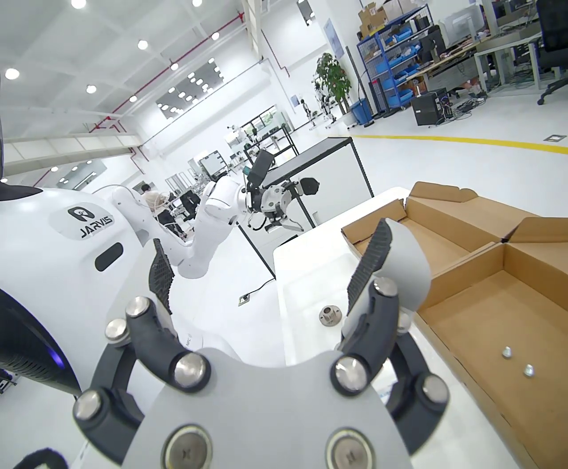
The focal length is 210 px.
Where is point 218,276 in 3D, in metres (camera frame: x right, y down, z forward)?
(-0.690, 0.616, 2.689)

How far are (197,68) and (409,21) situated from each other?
508.9cm

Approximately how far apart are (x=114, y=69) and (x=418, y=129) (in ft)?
20.998

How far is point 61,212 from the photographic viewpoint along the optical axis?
30.8 cm

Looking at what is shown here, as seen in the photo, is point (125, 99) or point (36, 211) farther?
point (125, 99)

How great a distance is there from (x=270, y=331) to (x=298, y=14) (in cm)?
713.7

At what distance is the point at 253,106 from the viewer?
602.0 centimetres

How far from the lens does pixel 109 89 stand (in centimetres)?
507.7

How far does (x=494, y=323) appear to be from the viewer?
32.8 cm

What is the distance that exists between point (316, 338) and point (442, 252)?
36.9 cm

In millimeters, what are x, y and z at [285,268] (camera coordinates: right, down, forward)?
(41, 155, 795)

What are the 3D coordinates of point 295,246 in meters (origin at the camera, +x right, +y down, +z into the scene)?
(0.087, 0.082, 0.896)

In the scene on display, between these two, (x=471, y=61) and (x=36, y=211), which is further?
(x=471, y=61)

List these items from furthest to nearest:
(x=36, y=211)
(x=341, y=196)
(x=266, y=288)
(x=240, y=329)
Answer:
(x=266, y=288)
(x=240, y=329)
(x=341, y=196)
(x=36, y=211)

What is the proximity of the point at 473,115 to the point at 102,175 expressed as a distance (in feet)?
26.720

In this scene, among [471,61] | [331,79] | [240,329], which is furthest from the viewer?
[331,79]

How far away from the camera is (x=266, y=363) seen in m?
1.266

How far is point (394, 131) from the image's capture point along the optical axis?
3.638m

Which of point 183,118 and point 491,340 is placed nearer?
point 491,340

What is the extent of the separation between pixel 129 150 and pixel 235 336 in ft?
21.884

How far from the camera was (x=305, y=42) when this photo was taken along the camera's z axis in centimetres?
536.0

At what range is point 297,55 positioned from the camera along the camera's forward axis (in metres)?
5.506

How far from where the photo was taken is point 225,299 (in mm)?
2147
